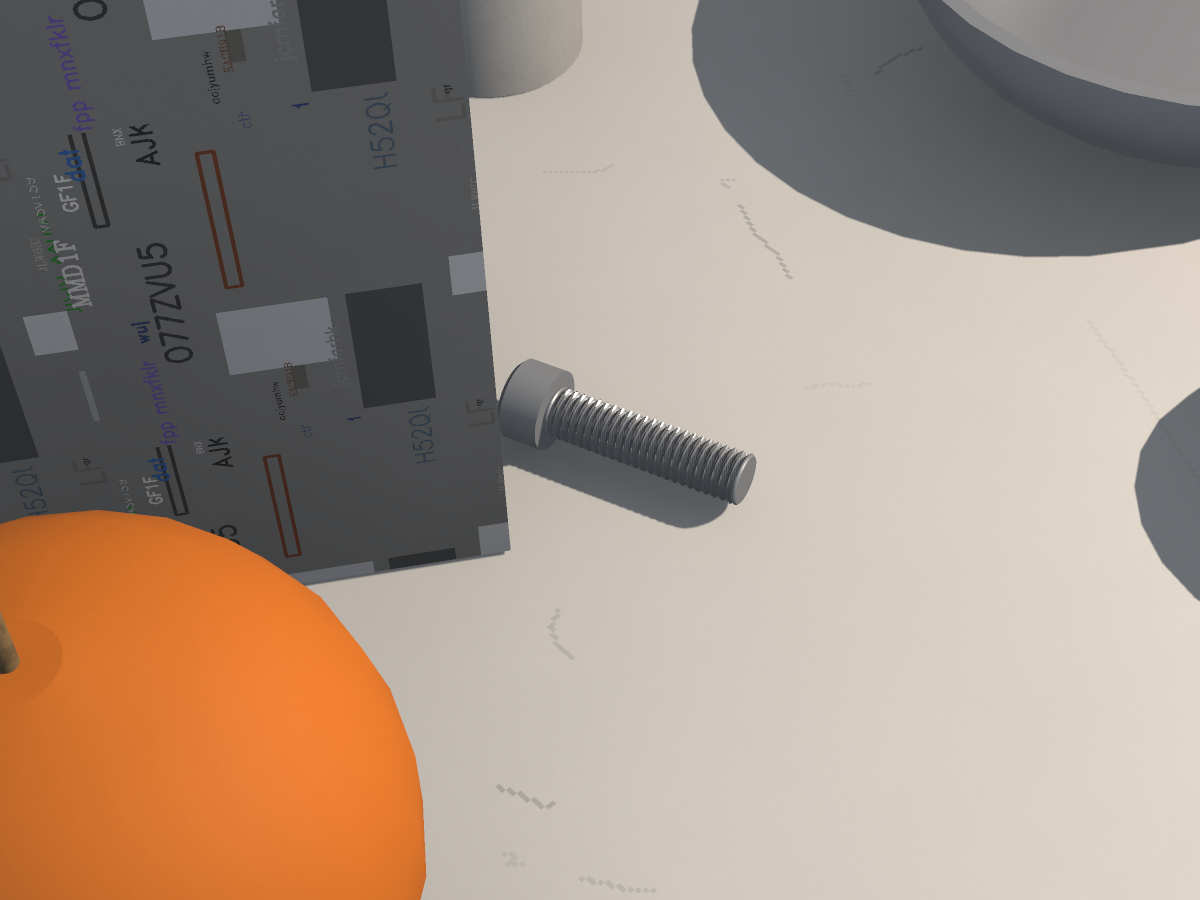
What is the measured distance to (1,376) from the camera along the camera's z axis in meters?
0.24

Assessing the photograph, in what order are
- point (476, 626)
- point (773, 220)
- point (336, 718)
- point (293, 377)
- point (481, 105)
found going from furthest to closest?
point (481, 105) → point (773, 220) → point (476, 626) → point (293, 377) → point (336, 718)

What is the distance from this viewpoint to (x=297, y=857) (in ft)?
0.63

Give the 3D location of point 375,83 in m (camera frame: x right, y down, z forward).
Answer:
(-0.025, -0.041, 0.224)

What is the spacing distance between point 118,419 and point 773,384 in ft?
0.34

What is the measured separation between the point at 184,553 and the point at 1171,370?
167 mm

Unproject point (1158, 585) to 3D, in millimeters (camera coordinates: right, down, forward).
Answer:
(78, 19, 281)

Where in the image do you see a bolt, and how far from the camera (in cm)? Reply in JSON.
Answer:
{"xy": [616, 433], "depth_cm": 29.1}

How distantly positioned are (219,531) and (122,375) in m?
0.03

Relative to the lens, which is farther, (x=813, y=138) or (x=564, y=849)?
(x=813, y=138)

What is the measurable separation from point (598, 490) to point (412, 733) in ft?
0.16

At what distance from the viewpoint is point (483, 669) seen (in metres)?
0.27

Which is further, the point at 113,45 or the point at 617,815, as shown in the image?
the point at 617,815

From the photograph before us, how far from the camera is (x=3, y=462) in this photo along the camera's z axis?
0.26 m

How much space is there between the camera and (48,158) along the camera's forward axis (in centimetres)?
22.3

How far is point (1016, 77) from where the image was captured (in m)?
0.32

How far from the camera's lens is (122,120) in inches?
8.70

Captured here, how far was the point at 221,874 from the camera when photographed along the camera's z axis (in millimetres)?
188
